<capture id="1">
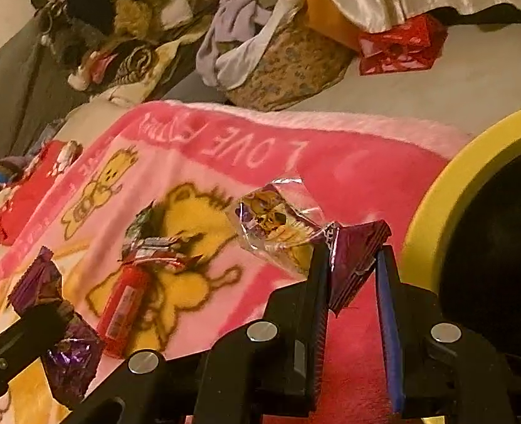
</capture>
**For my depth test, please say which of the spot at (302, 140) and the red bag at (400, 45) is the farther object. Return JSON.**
{"estimate": "red bag at (400, 45)"}

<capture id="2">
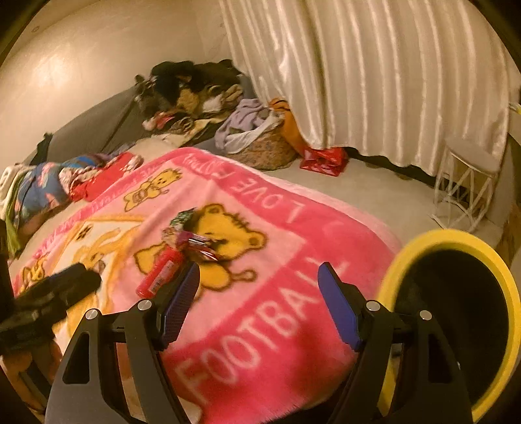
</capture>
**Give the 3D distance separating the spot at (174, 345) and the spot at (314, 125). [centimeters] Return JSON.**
{"estimate_cm": 142.2}

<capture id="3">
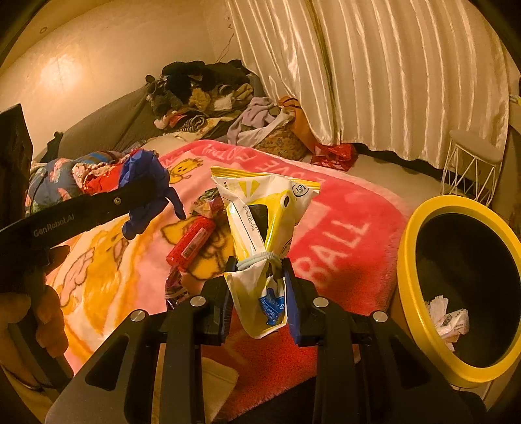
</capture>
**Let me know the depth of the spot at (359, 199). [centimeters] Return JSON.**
{"estimate_cm": 29.2}

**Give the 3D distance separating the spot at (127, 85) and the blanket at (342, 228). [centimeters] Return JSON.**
{"estimate_cm": 250.1}

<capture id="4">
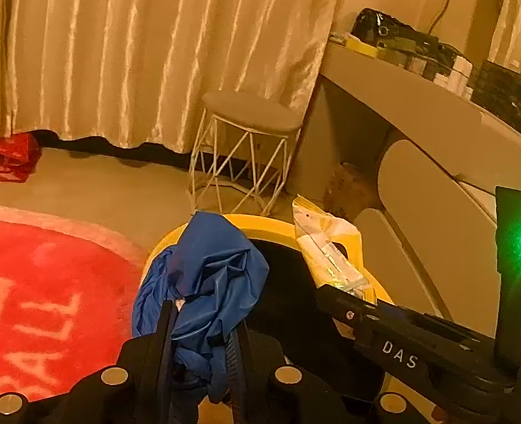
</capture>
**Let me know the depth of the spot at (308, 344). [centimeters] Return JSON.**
{"estimate_cm": 32.9}

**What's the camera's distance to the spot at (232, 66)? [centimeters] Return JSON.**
{"estimate_cm": 128.8}

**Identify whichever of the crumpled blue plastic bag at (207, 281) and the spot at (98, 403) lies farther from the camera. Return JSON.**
{"estimate": "crumpled blue plastic bag at (207, 281)"}

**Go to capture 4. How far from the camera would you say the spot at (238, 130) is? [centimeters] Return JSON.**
{"estimate_cm": 131.6}

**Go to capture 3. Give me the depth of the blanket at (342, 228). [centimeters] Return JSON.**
{"estimate_cm": 26.2}

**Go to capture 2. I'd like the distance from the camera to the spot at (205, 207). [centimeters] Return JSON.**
{"estimate_cm": 37.5}

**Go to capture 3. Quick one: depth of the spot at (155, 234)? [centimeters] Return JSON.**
{"estimate_cm": 33.0}

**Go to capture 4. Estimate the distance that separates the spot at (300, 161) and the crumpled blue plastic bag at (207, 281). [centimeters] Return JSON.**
{"estimate_cm": 146.4}

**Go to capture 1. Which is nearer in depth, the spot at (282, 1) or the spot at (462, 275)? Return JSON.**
{"estimate": "spot at (462, 275)"}

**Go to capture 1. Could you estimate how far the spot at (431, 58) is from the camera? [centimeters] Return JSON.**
{"estimate_cm": 123.6}

